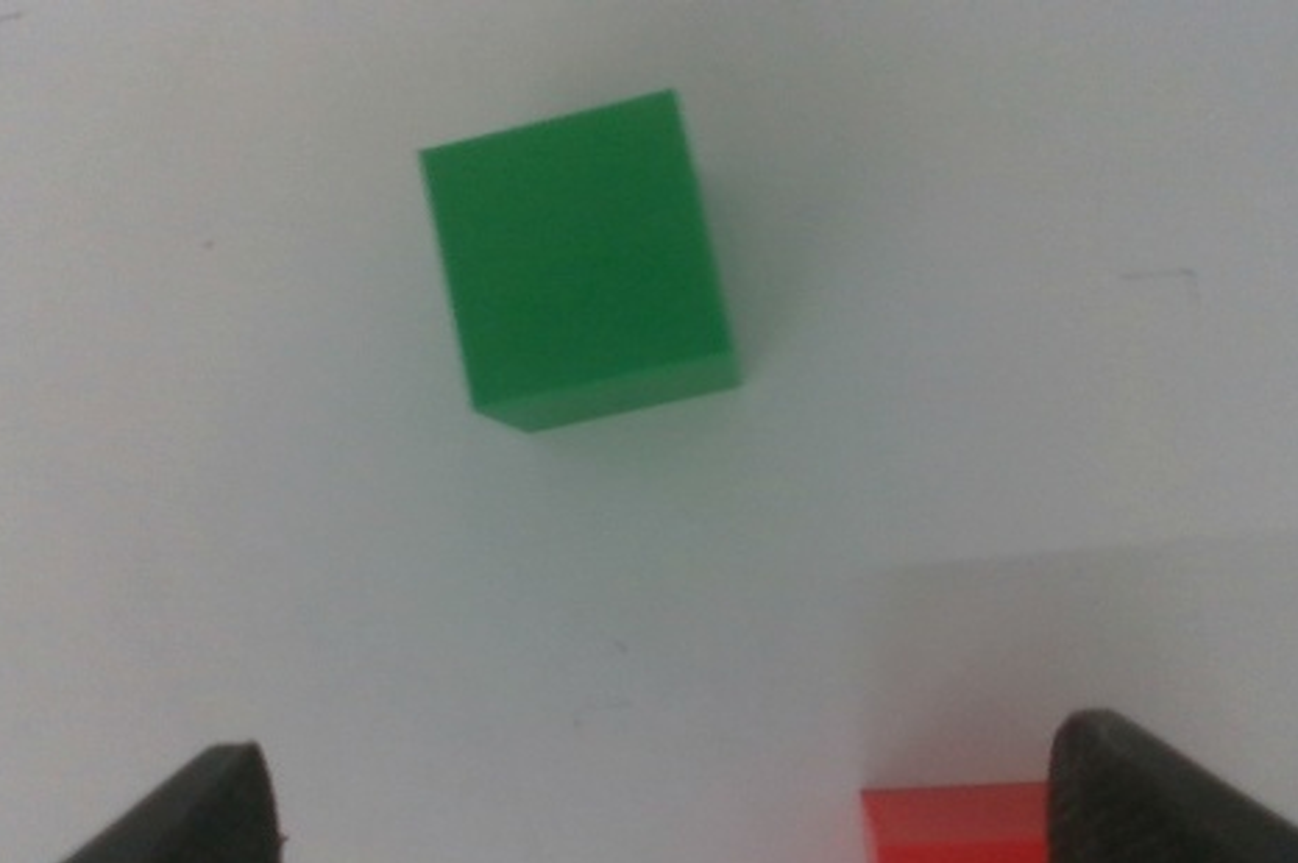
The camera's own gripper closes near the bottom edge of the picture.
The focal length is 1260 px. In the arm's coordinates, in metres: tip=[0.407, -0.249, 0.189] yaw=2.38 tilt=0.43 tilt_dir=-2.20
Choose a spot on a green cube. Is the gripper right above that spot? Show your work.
Green cube: pixel (564, 196)
Spot straight below the gripper: (711, 683)
Gap right in the picture ≈ -0.021 m
Gap up in the picture ≈ 0.090 m
Picture right, in the arm's axes = (cos(yaw), sin(yaw)) = (cos(2.38), sin(2.38)) = (-0.724, 0.690)
Picture up, in the arm's axes = (-sin(yaw), cos(yaw)) = (-0.690, -0.724)
Move = gap right × picture right + gap up × picture up = -0.021 × (-0.724, 0.690) + 0.090 × (-0.690, -0.724) = (-0.047, -0.080) m
Goal = tip + move = (0.407, -0.249) + (-0.047, -0.080) = (0.360, -0.329) m
Length of the move = √((-0.047)² + (-0.080)²) = 0.093 m
Lined up (within 0.02 m)? 0.093 ≥ 0.02, so no
